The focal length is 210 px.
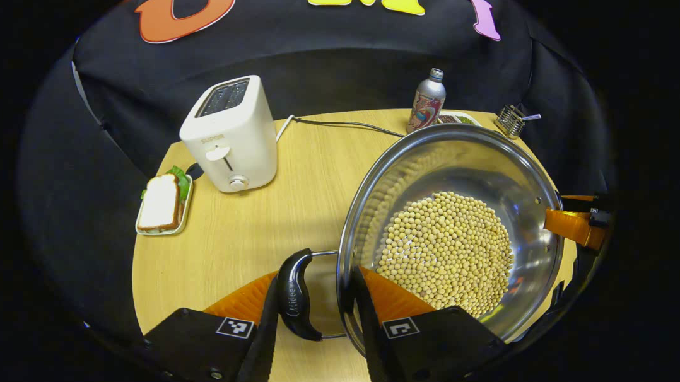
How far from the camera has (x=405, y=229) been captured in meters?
0.208

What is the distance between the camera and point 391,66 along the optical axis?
0.502 meters

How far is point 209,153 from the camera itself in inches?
9.26

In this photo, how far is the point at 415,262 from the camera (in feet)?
0.623

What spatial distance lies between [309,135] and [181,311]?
1.439 feet

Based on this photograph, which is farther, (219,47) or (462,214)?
(219,47)

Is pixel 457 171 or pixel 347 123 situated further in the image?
pixel 347 123

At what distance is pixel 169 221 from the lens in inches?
9.81

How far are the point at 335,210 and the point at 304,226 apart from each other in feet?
0.192

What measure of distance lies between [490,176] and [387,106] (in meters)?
0.515

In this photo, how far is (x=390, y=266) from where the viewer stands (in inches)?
7.42

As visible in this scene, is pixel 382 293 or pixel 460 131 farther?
pixel 460 131

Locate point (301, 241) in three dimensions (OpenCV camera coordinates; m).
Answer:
(-0.057, 0.086, 0.290)

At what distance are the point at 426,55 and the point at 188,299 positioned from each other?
2.984 feet

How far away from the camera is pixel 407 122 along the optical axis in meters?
0.484

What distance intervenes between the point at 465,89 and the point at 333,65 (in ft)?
1.648

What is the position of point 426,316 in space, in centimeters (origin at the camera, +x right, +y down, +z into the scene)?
(4.1, 6.6, 7.0)

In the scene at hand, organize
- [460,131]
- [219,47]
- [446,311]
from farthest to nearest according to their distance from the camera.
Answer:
[219,47]
[460,131]
[446,311]

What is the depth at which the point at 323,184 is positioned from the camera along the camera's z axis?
1.168 feet

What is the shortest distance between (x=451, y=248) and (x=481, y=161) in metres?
0.122

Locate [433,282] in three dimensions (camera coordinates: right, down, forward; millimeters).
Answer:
(100, 109, 177)

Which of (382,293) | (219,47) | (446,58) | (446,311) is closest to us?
(446,311)

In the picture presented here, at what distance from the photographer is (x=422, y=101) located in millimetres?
356
